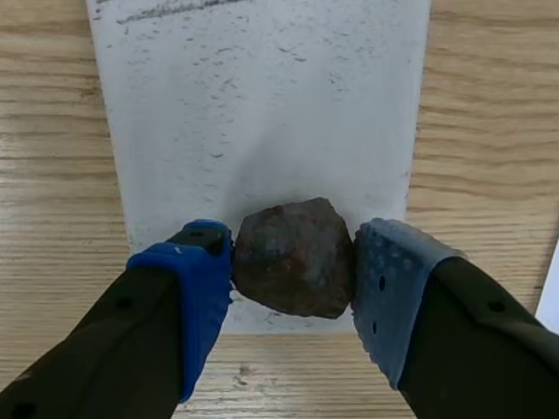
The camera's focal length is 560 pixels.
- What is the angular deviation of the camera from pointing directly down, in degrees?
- 28 deg
